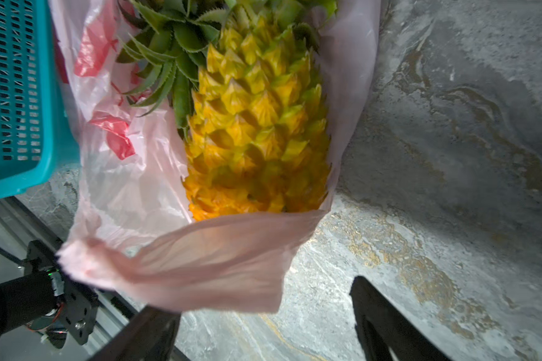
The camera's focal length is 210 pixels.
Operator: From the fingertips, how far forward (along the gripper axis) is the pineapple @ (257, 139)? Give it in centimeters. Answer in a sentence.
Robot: In the pointing direction, the distance still to close between the jaws and the pineapple @ (257, 139) is 3.6 cm.
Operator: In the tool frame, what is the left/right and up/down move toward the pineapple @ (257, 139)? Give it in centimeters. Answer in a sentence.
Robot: To line the gripper up with the pineapple @ (257, 139) in its own frame, it should move 0.7 cm left and 5.5 cm up.
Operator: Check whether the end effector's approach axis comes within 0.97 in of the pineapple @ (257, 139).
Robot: no
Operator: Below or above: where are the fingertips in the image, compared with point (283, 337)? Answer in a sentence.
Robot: The fingertips appear above point (283, 337) in the image.
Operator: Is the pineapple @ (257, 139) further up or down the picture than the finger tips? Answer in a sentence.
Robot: In the picture, the pineapple @ (257, 139) appears further up.
